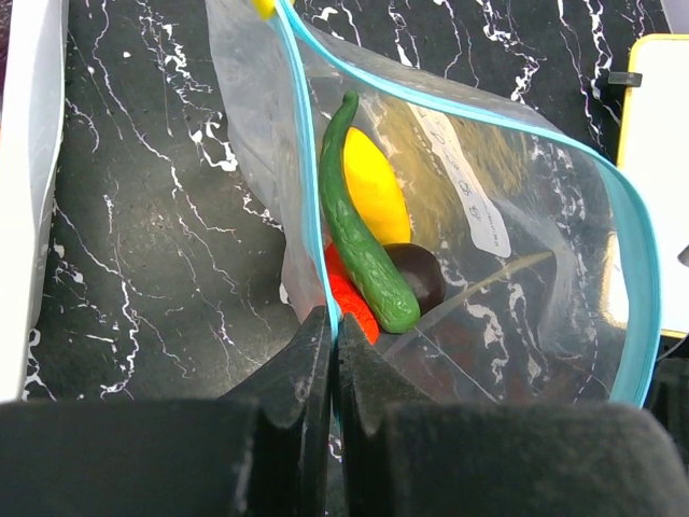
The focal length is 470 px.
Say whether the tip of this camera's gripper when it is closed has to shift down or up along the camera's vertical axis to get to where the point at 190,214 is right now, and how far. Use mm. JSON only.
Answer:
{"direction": "up", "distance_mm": 52}

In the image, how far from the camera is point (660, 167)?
0.453m

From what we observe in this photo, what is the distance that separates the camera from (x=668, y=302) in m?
0.444

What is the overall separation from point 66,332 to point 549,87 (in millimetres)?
480

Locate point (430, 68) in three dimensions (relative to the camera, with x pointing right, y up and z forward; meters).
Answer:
(0.077, 0.171, 0.419)

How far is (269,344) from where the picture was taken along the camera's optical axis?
1.188 ft

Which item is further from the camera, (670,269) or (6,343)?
(670,269)

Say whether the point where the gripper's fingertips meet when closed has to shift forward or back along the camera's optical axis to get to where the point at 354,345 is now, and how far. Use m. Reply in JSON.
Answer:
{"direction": "back", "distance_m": 0.040}

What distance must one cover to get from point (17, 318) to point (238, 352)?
186mm

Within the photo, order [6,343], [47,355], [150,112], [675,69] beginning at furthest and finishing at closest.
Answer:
[675,69], [150,112], [47,355], [6,343]

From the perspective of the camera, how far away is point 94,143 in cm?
32.3

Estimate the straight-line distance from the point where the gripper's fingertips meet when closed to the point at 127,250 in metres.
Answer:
0.236

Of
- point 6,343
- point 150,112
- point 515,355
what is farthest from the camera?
point 515,355

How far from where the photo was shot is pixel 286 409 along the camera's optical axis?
0.072 metres

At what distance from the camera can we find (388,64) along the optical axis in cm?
39.9

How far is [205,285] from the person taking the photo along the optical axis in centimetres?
34.6

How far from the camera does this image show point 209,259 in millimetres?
348

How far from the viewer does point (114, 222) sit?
0.326 meters

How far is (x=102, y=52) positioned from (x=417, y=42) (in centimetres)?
25.6

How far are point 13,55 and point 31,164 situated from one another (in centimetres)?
4.3

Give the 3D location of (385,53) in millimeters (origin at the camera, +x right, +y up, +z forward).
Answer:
(36, 178, 404)

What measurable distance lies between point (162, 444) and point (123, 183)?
1.103ft

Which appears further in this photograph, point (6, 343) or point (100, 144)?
point (100, 144)

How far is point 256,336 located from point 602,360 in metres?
0.360

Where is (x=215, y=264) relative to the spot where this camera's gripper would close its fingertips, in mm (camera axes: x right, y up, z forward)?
(-93, 16, 200)

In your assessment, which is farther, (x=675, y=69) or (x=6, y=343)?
(x=675, y=69)

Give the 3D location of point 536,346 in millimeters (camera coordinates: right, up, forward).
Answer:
(182, -83, 439)
